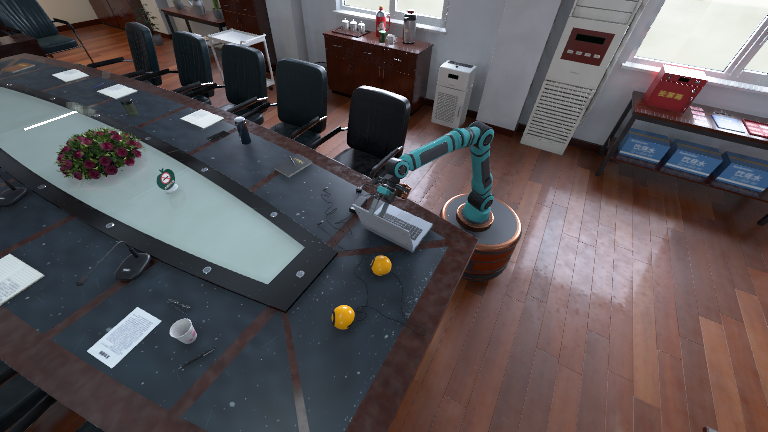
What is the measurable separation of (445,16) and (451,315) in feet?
11.52

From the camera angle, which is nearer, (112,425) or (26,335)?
(112,425)

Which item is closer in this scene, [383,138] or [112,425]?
[112,425]

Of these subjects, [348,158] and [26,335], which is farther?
[348,158]

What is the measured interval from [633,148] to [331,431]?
377.6 cm

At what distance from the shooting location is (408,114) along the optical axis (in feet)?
7.99

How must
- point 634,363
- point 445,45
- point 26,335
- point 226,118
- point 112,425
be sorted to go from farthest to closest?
point 445,45
point 226,118
point 634,363
point 26,335
point 112,425

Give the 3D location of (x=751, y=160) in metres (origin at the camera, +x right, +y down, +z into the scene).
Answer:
(3.458, -0.522, 2.923)

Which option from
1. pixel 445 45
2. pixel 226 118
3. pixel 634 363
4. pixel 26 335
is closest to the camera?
pixel 26 335

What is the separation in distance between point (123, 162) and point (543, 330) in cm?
297.7

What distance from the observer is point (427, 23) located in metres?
3.94

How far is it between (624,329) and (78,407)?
294.0 centimetres

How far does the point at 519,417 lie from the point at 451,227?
1148mm

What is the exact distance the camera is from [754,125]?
2.75 meters

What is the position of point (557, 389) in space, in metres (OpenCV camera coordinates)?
(1.046, 1.046, 1.873)

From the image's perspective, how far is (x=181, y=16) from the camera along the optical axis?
5.38 m

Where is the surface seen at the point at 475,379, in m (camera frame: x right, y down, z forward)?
(0.559, 0.999, 1.899)

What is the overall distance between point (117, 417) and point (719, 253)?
163.60 inches

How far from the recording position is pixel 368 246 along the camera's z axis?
1.62 metres

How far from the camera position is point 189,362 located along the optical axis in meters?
1.18

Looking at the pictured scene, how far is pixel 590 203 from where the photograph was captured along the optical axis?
3.10 m

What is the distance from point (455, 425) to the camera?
1.73 metres

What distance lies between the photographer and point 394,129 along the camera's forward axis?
2.51 meters
